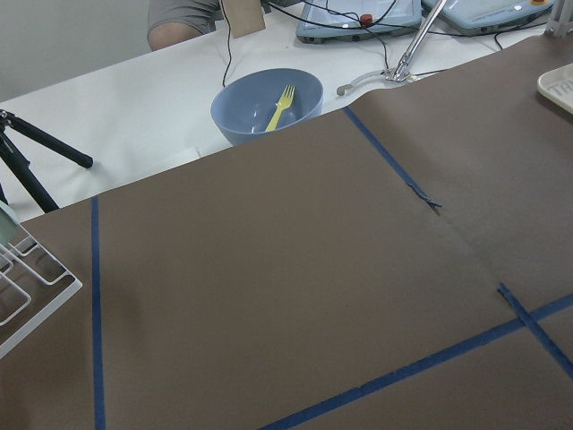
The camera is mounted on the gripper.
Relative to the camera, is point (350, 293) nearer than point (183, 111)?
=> yes
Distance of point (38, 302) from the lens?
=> Looks like 486 millimetres.
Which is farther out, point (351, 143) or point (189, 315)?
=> Point (351, 143) is further away.
